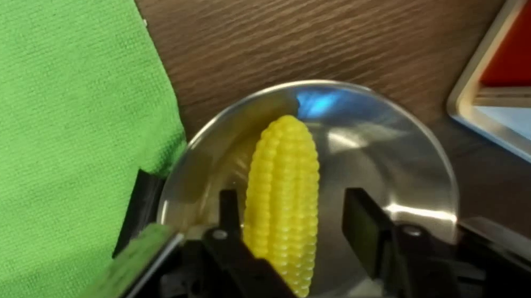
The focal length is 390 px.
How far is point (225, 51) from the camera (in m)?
0.182
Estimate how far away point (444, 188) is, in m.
0.171
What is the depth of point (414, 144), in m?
0.170
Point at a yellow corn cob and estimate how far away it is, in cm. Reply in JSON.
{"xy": [281, 202], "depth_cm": 16.3}
